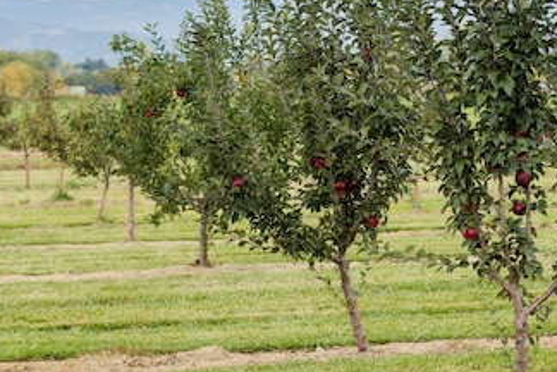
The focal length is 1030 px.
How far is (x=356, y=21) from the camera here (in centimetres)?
940

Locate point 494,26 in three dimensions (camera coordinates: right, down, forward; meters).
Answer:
(1.64, -1.21, 7.79)

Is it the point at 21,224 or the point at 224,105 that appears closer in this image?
the point at 224,105

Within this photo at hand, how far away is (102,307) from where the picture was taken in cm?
1534

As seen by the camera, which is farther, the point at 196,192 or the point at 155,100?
the point at 155,100

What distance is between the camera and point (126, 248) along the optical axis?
73.1 ft

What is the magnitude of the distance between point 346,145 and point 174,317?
5.06 m

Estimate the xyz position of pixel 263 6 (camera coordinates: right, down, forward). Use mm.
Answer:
(-149, -1829, 10420)

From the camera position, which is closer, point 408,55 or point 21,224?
point 408,55

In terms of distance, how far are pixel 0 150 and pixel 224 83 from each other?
58.1 metres

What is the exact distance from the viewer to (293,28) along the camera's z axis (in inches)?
388

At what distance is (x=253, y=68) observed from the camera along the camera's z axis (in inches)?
466

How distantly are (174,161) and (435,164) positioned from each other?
954cm

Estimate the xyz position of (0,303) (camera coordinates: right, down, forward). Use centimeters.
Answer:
(-428, 181, 1594)

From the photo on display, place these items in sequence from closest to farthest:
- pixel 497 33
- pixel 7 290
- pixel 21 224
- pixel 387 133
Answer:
pixel 497 33, pixel 387 133, pixel 7 290, pixel 21 224

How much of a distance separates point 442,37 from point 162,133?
11.3 m

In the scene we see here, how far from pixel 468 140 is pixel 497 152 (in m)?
0.27

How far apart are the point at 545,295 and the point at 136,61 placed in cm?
1292

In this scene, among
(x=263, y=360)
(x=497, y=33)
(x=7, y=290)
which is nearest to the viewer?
(x=497, y=33)

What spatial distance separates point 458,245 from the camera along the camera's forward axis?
826 inches

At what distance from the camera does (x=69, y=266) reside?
64.9 feet

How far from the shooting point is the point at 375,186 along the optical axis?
34.3 ft

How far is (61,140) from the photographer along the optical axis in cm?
3280
